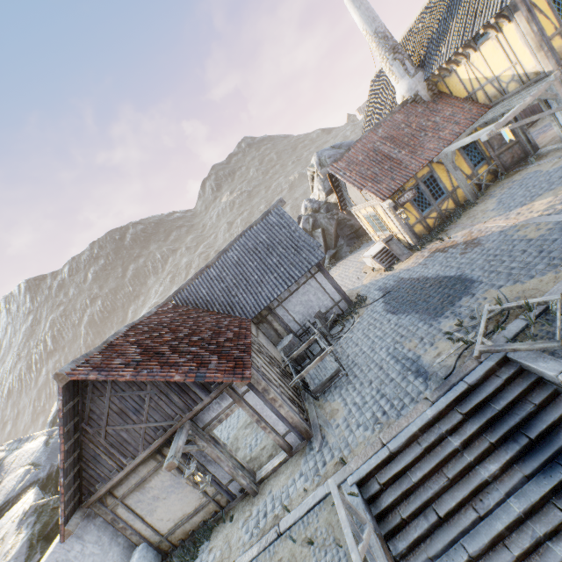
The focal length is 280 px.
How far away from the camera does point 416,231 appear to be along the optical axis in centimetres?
1361

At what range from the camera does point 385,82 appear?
18.8 m

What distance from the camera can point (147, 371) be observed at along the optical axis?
6746 mm

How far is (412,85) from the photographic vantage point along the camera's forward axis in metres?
14.2

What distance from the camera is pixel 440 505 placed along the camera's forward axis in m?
5.43

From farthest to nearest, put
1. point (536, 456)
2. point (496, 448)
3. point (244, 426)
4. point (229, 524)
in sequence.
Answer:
point (244, 426) > point (229, 524) > point (496, 448) > point (536, 456)

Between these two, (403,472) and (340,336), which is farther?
(340,336)

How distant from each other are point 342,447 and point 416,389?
2386 millimetres

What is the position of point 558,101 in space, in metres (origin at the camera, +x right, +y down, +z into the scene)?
(10.29, -6.67, 10.44)

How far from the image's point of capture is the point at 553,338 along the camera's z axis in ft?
18.8

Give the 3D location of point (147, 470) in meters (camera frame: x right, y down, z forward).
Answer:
(-3.73, 5.27, 7.82)

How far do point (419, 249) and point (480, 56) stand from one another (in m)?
8.23

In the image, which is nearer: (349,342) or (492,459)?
(492,459)

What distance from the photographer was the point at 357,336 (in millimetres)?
10977

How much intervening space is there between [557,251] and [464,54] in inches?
401

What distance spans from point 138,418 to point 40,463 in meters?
13.9

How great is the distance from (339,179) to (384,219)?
332cm

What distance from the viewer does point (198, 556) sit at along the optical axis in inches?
300

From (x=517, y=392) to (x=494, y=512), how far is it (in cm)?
224

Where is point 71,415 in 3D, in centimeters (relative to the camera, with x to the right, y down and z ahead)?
(-506, 326, 679)

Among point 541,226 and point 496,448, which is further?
point 541,226

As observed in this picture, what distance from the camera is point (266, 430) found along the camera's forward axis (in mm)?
7977

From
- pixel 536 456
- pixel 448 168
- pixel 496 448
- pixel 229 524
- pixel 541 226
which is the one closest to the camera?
pixel 536 456
